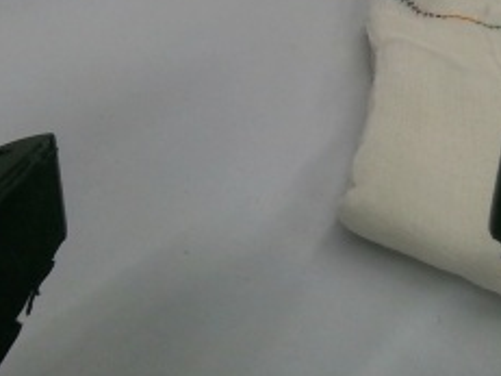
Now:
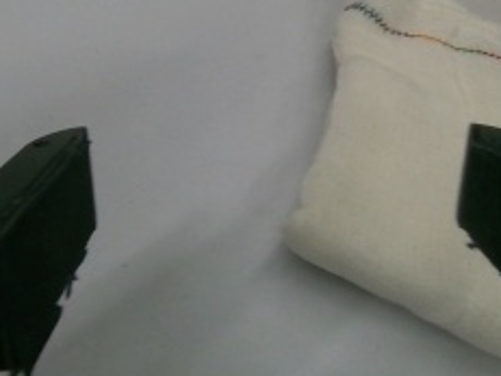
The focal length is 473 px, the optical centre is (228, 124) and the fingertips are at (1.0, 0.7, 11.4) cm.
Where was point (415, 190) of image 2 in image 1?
[464, 163]
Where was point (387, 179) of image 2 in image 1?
[436, 154]
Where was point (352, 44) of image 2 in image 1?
[387, 28]
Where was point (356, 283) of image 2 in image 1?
[414, 256]
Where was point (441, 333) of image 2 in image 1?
out of view
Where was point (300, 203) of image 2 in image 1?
[352, 183]
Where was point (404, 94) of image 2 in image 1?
[443, 73]
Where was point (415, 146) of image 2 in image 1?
[460, 122]
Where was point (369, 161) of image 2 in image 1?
[417, 139]
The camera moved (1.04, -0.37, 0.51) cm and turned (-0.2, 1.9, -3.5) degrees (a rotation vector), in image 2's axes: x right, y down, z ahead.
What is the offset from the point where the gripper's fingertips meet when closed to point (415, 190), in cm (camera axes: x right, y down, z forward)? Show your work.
In image 1: (464, 163)
Lens distortion: small
Without the rotation = (464, 163) rotated by (0.2, -1.9, 3.5) degrees = (442, 174)
Shift in x = 442 - 415 = 27 px
Pixels from centre = 442 - 228 = 214 px
Depth = (focal length * move right - pixels from centre * move ahead) / shift = (473 * 1.04 - 214 * 0.51) / 27 = (491.92 - 109.14) / 27 = 382.78 / 27 = 14.2 cm
Right of the camera = (x - centre x) * depth / focal length = (415 - 228) * 14.2 / 473 = 5.6 cm
Down from the camera = (y - centre y) * depth / focal length = (190 - 124) * 14.2 / 473 = 2.0 cm
From the fingertips = (right, down, depth) - fingertips = (5.6, 2.0, 14.2) - (1.0, 0.7, 11.4) = (4.6, 1.3, 2.8) cm
Between the fingers? no
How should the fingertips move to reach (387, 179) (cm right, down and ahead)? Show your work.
In image 1: (436, 154)
Lens distortion: small
Without the rotation = (436, 154) rotated by (0.2, -1.9, 3.5) degrees = (415, 164)
Shift in x = 415 - 387 = 28 px
Pixels from centre = 415 - 228 = 187 px
Depth = (focal length * move right - pixels from centre * move ahead) / shift = (473 * 1.04 - 187 * 0.51) / 28 = (491.92 - 95.37) / 28 = 396.55 / 28 = 14.2 cm
Right of the camera = (x - centre x) * depth / focal length = (387 - 228) * 14.2 / 473 = 4.8 cm
Down from the camera = (y - centre y) * depth / focal length = (179 - 124) * 14.2 / 473 = 1.7 cm
From the fingertips = (right, down, depth) - fingertips = (4.8, 1.7, 14.2) - (1.0, 0.7, 11.4) = (3.8, 1.0, 2.8) cm
Between the fingers? no
